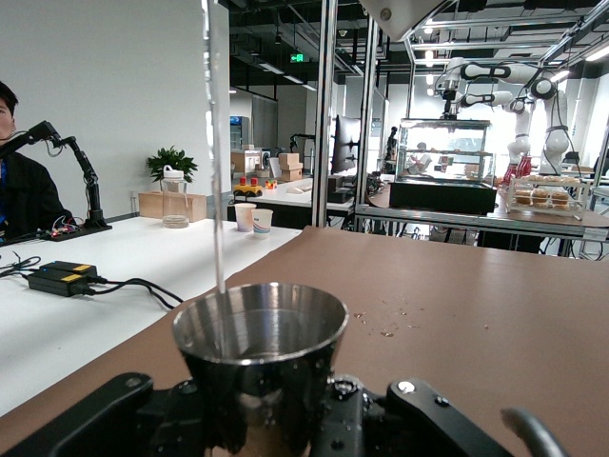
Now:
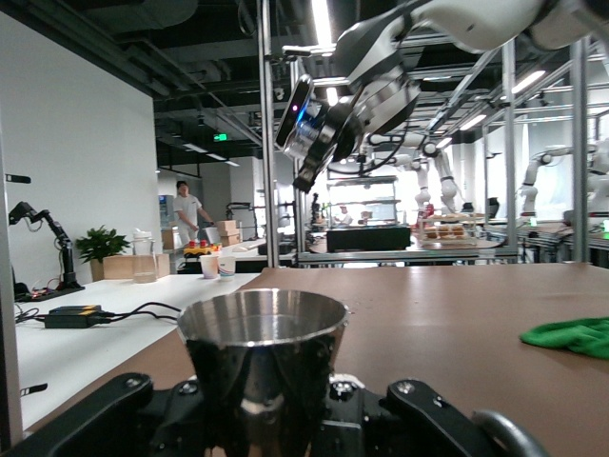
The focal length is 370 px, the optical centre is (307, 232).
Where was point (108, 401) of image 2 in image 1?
on the gripper
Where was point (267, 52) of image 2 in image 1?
out of view
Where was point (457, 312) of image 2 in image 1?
[546, 368]
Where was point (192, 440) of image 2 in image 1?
on the gripper
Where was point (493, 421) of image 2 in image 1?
on the gripper
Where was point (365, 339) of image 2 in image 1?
hidden
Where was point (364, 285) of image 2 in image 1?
[419, 276]
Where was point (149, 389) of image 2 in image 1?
on the gripper
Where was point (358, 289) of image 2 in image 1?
[408, 284]
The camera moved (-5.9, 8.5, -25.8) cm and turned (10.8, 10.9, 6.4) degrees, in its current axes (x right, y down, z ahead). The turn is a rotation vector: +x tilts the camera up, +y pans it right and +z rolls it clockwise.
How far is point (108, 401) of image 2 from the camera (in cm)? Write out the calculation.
In image 1: it moves with the camera, so can't triangulate
Depth by eye ≈ 9.4 cm
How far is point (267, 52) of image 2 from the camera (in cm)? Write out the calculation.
In image 1: out of view, so can't triangulate
Depth by eye ≈ 146.3 cm
